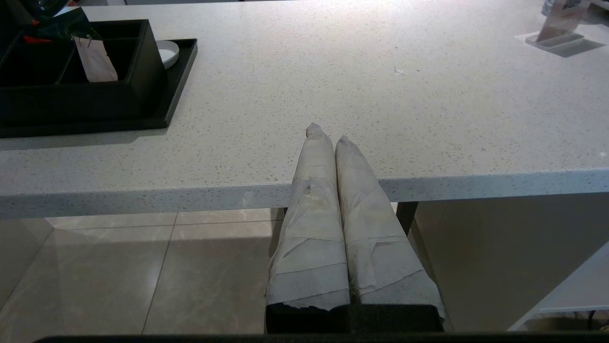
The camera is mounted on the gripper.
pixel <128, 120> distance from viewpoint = 379 millimeters.
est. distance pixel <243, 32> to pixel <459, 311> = 947 millimeters.
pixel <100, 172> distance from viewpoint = 327 millimeters.
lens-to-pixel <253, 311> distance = 1077 millimeters.
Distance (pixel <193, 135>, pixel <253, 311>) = 880 millimeters.
